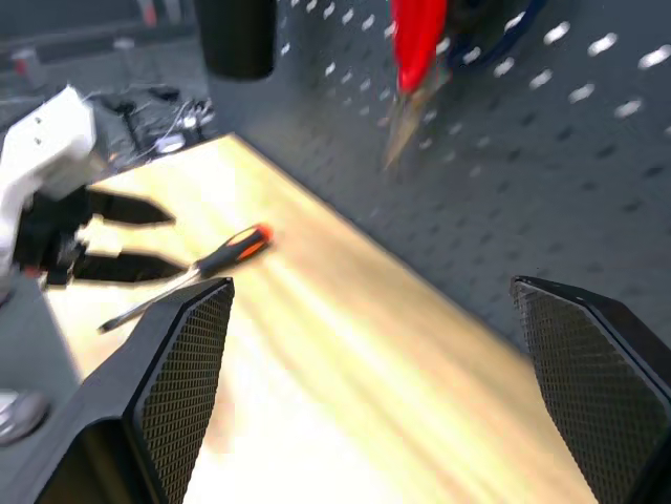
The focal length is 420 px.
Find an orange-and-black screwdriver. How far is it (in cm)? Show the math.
Location: (245, 244)
Opposite edges: (100, 331), (270, 229)
Size in pixels = sqrt((270 - 100)**2 + (331 - 229)**2) = 198 px
True size ~ 18.5 cm
Depth = focal length * true size / size in pixels = 420 * 18.5 / 198 = 39.2 cm
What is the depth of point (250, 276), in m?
0.411
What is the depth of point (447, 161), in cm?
32.4
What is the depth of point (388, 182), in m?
0.404
